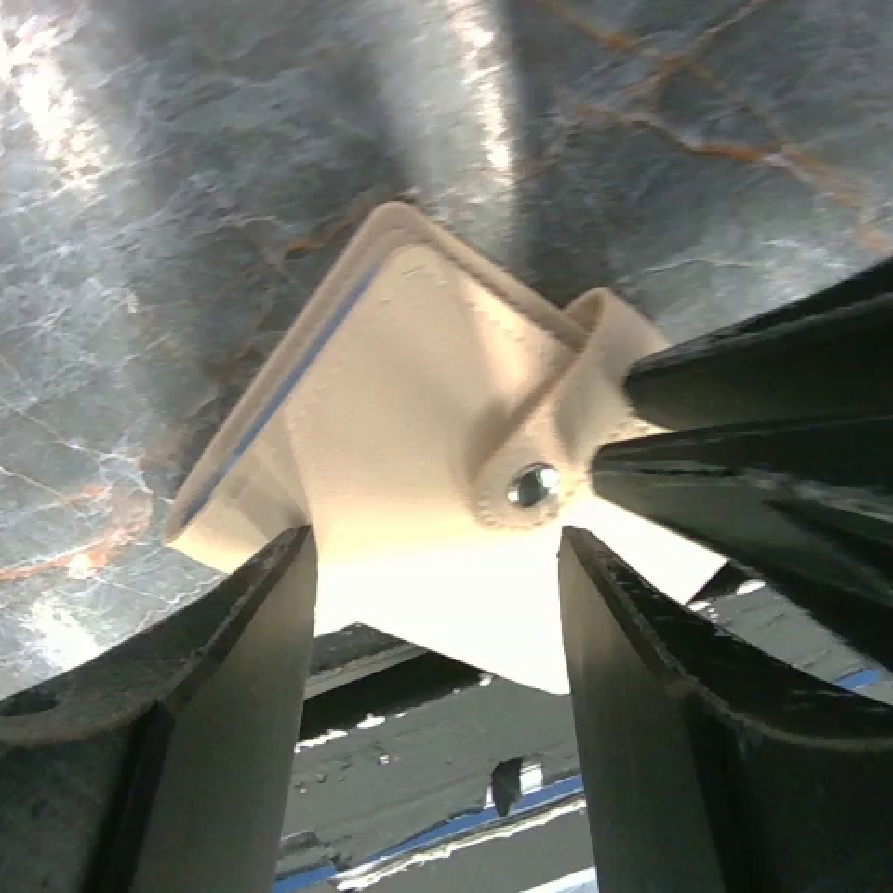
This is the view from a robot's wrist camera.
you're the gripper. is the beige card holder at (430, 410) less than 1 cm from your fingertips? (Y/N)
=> N.
